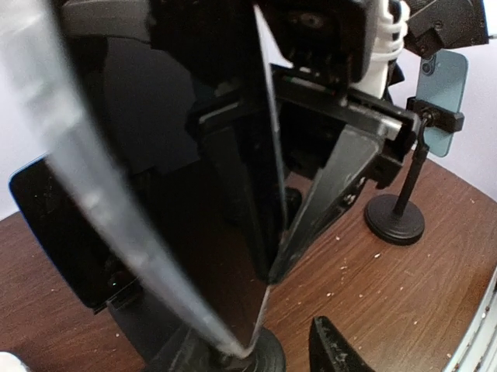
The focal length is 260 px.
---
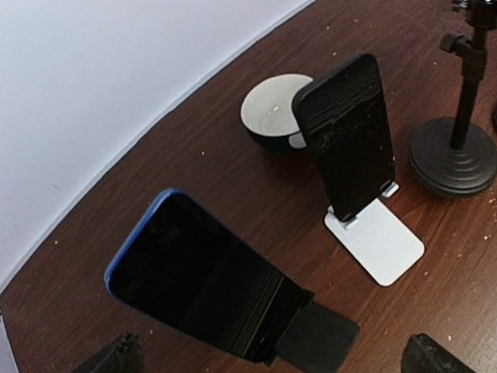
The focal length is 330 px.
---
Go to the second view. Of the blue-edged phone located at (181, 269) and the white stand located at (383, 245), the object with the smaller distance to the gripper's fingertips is the blue-edged phone.
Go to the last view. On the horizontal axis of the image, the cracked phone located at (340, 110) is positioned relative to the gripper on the right.
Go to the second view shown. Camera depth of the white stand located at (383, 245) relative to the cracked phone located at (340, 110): farther.
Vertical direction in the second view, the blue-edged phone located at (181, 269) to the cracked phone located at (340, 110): up.
